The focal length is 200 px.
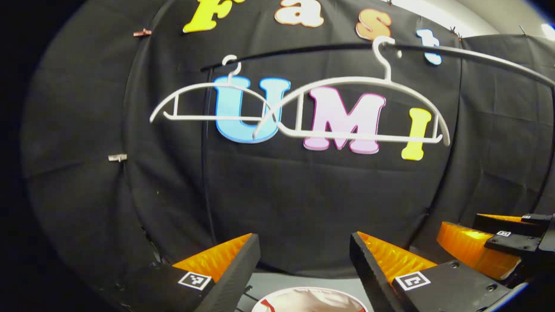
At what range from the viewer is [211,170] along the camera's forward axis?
82.7 centimetres

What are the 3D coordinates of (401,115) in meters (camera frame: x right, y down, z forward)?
(0.585, -0.219, 0.750)

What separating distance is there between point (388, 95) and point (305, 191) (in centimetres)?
63.1

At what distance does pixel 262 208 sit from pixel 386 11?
138.9 cm

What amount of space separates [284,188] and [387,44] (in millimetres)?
710

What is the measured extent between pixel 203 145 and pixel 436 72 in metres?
1.24

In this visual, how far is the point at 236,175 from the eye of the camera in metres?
0.82

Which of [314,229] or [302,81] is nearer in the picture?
[302,81]

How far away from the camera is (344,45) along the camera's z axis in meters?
0.27

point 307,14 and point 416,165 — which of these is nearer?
point 307,14

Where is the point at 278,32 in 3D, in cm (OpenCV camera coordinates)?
(-2.0, -63.5, 70.6)

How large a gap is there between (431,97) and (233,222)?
128.7 centimetres

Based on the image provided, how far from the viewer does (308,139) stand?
2.466 ft

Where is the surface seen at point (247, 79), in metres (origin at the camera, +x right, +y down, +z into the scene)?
(-0.136, -0.363, 0.752)

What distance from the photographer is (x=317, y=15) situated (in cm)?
68.0

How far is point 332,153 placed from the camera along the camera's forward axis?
0.76 metres

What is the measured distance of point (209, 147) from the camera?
0.80 m

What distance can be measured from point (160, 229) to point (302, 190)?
0.91m

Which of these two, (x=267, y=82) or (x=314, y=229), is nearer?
(x=267, y=82)

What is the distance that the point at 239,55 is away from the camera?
731mm

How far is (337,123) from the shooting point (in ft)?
2.46
